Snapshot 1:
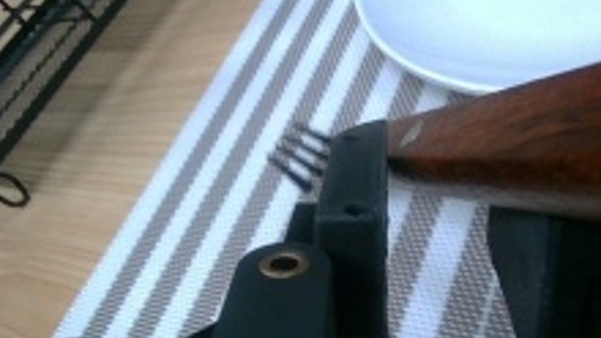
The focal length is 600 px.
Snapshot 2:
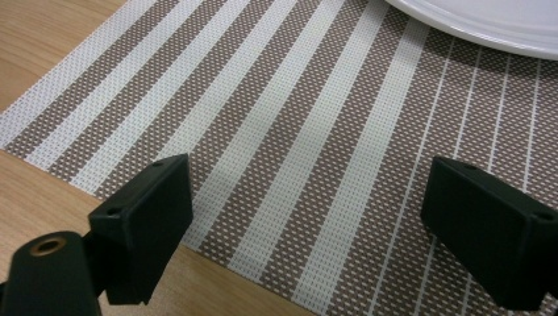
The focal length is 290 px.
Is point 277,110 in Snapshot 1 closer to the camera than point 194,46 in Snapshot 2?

No

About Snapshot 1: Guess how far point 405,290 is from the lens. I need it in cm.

17.4

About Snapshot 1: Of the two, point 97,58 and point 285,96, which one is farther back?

point 97,58

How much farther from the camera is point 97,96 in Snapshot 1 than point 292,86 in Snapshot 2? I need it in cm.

22.0

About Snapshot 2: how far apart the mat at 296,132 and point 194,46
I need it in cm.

6.8

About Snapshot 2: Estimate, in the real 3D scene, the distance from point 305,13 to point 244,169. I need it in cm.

9.1

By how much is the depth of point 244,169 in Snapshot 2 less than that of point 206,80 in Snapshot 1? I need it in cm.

19.0

